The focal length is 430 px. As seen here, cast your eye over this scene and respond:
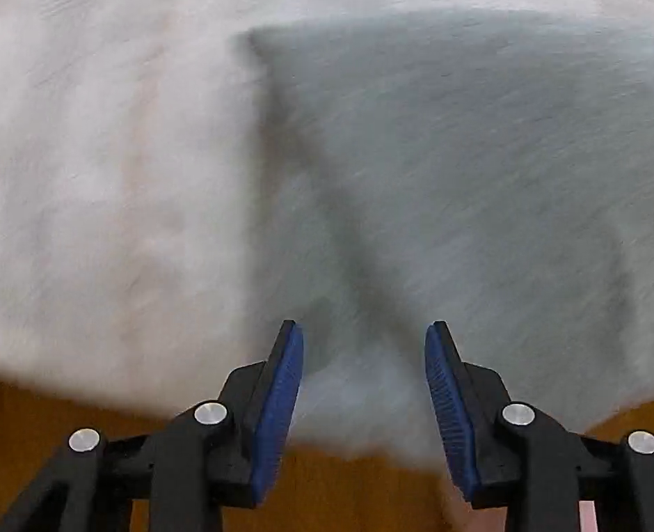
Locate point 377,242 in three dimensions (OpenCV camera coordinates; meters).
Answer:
(0.021, -0.010, 0.177)

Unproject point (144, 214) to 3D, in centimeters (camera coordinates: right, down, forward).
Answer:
(-9.1, -2.4, 19.7)

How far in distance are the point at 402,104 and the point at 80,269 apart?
18.2 centimetres

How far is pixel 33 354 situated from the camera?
0.20 metres

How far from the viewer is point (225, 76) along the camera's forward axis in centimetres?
20.1

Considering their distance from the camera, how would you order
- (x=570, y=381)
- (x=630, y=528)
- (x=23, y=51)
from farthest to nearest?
(x=23, y=51)
(x=570, y=381)
(x=630, y=528)

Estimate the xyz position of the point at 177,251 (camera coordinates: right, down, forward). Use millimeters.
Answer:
(-71, -6, 194)

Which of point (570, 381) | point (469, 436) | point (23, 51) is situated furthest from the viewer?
point (23, 51)

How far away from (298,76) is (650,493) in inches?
8.14

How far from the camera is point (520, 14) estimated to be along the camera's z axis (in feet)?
0.62

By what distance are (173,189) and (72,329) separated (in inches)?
3.70

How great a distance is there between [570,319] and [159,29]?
0.27 metres

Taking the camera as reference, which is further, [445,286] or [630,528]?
[445,286]

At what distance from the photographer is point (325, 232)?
0.609 feet

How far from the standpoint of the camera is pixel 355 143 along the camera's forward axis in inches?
7.16

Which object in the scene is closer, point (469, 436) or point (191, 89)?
point (469, 436)

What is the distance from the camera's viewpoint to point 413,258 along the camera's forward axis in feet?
0.57

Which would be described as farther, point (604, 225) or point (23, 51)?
point (23, 51)

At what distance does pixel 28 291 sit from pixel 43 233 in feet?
0.11

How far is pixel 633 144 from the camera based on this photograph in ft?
0.56

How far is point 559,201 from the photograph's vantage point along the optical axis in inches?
6.75

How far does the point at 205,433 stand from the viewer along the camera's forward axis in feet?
0.26

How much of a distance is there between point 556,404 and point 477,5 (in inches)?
8.41
